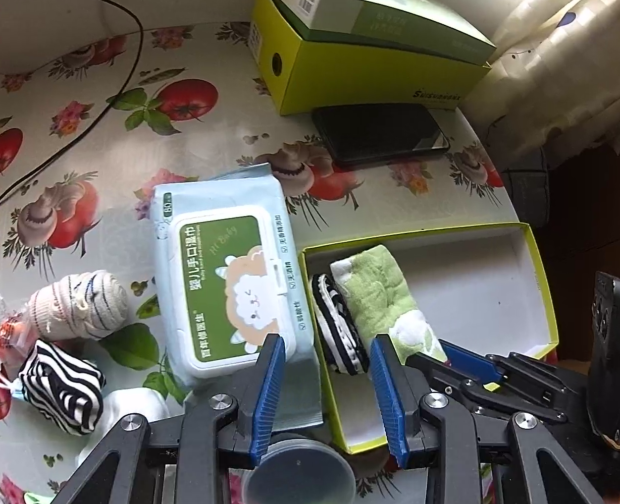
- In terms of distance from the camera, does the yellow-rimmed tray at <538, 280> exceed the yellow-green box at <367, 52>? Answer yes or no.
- Yes.
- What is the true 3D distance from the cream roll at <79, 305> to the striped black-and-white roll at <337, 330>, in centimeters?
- roughly 17 centimeters
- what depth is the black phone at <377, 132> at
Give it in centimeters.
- About 31 centimeters from the camera.
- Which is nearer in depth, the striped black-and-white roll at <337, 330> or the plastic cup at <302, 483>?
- The plastic cup is closer to the camera.
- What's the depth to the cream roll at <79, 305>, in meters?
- It's 0.16 meters away.
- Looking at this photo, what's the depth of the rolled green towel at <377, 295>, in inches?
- That's 8 inches.
